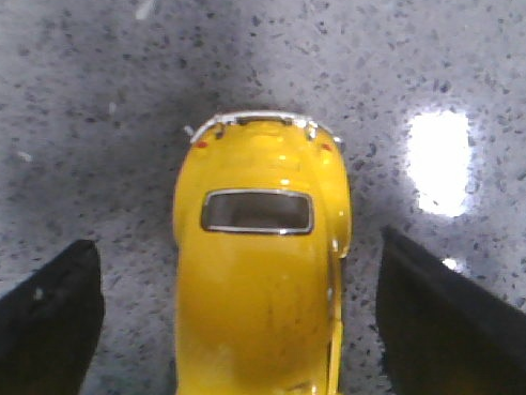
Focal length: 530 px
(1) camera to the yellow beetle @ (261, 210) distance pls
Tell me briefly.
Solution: Maybe 11.5 cm.
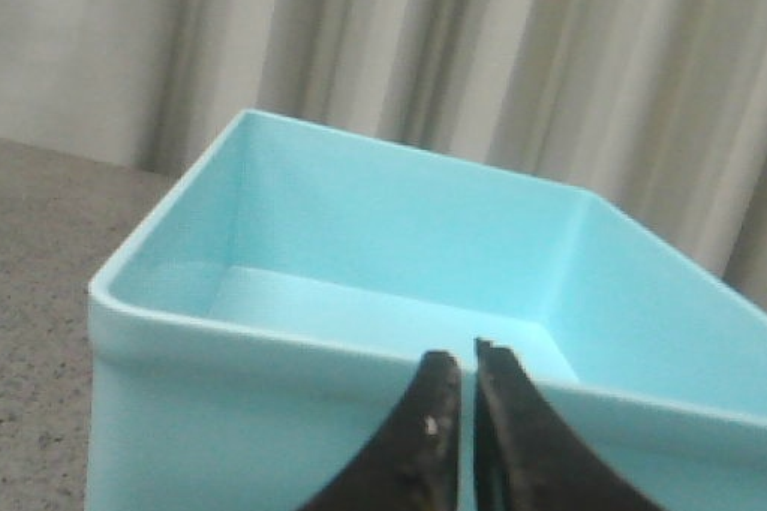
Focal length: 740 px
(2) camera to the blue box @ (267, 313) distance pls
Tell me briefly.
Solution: Maybe 41.0 cm.
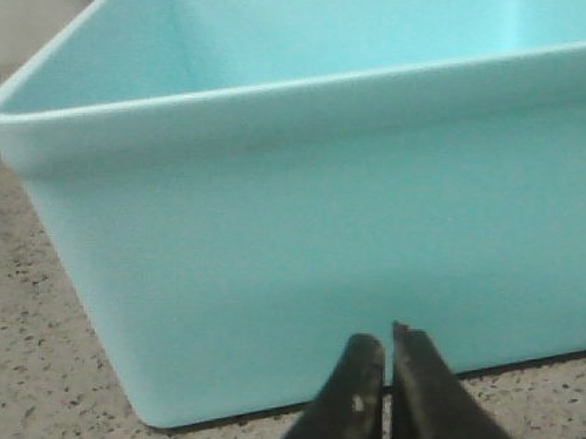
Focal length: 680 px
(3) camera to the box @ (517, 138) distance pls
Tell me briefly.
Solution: Maybe 16.8 cm.
